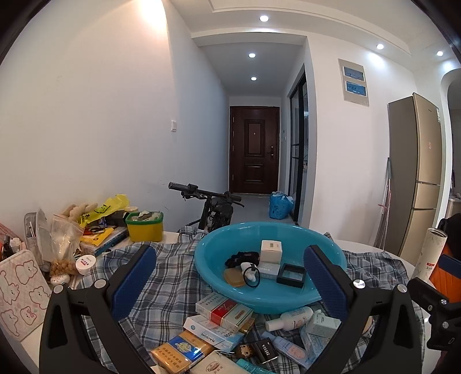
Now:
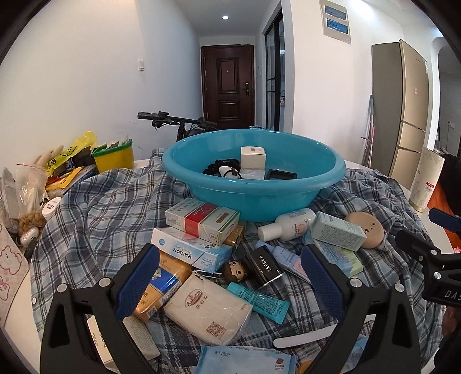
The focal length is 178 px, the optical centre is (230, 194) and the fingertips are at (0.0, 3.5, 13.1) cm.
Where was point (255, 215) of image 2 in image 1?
[266, 310]
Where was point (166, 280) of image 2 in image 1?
[195, 353]
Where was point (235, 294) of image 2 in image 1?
[242, 366]
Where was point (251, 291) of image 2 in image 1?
[253, 365]
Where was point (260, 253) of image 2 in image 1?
[263, 343]
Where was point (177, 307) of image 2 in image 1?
[200, 370]
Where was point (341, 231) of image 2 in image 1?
[329, 328]
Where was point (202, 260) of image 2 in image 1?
[222, 344]
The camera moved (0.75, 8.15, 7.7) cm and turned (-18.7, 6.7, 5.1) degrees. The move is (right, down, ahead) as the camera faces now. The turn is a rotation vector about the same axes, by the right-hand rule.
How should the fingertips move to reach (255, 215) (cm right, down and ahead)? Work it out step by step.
In image 1: (266, 310)
Lens distortion: too large to triangulate
Depth: about 25.6 cm
Right of the camera = (x - centre x) * depth / focal length = (255 - 230) * 25.6 / 178 = 3.6 cm
Down from the camera = (y - centre y) * depth / focal length = (215 - 194) * 25.6 / 178 = 3.0 cm
Offset = (right, down, depth) - fingertips = (3.6, 3.0, 25.6) - (0.0, 3.5, 13.1) = (3.6, -0.5, 12.5) cm
Between the fingers? no
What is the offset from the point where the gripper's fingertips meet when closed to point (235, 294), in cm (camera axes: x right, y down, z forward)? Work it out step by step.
In image 1: (242, 366)
Lens distortion: too large to triangulate
Depth: about 16.2 cm
Right of the camera: about 0.5 cm
Down from the camera: about 10.3 cm
Offset = (right, down, depth) - fingertips = (0.5, 10.3, 16.2) - (0.0, 3.5, 13.1) = (0.5, 6.8, 3.1) cm
Between the fingers? no
